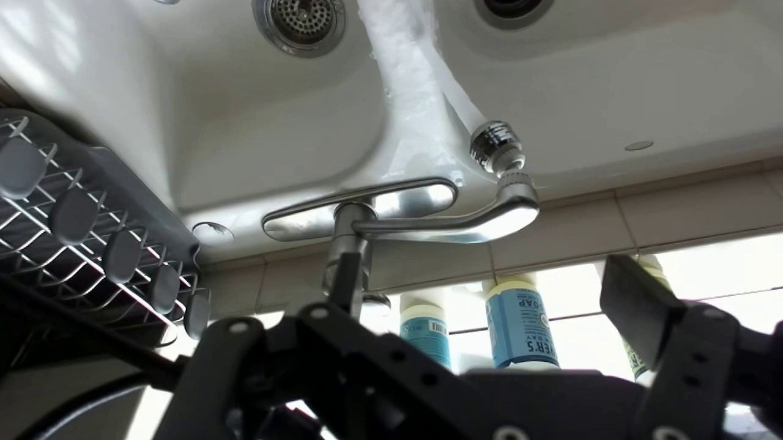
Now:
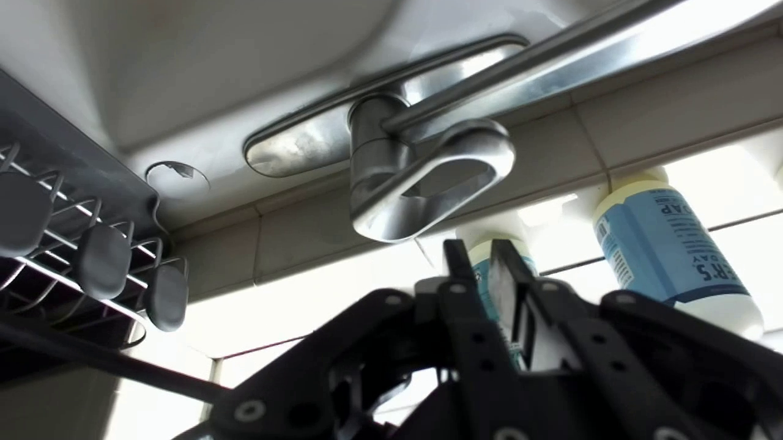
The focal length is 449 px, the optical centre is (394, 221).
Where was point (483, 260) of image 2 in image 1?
[412, 318]
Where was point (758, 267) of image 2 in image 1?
[610, 347]
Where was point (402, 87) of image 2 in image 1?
[372, 199]
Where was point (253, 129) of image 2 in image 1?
[271, 210]
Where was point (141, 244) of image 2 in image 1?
[182, 276]
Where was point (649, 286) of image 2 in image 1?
[500, 351]
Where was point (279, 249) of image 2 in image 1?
[276, 290]
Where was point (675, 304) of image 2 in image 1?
[510, 363]
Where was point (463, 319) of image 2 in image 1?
on the gripper
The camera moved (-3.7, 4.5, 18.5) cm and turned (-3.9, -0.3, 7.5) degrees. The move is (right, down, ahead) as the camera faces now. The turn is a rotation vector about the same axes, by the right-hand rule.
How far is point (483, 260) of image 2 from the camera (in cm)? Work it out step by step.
In image 1: (412, 318)
Lens distortion: small
Without the rotation = (412, 318) rotated by (3.9, 0.3, -7.5) degrees = (424, 283)
Parallax in x = 424 - 483 = -59 px
Pixels from centre = 424 - 394 = 30 px
Depth = (focal length * move right - pixels from centre * move ahead) / parallax = (449 * (-3.7) - 30 * 18.5) / (-59) = (-1661.3 - 555) / (-59) = -2216.3 / (-59) = 37.6 cm
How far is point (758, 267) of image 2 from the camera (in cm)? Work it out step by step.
In image 1: (610, 347)
Lens distortion: small
Without the rotation = (610, 347) rotated by (3.9, 0.3, -7.5) degrees = (622, 286)
Parallax in x = 622 - 758 = -136 px
Pixels from centre = 622 - 394 = 228 px
Depth = (focal length * move right - pixels from centre * move ahead) / parallax = (449 * (-3.7) - 228 * 18.5) / (-136) = (-1661.3 - 4218) / (-136) = -5879.3 / (-136) = 43.2 cm
